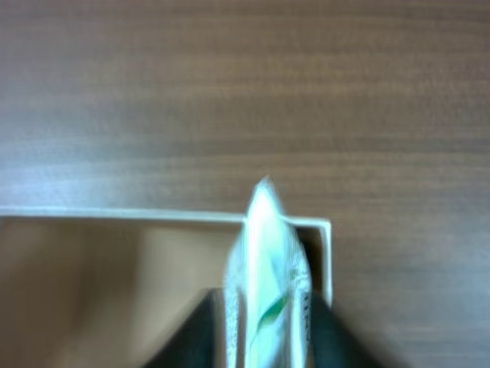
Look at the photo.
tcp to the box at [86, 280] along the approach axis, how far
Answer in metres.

0.135 m

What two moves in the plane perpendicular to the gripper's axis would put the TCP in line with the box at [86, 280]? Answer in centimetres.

14.9 cm to the left, 11.0 cm down

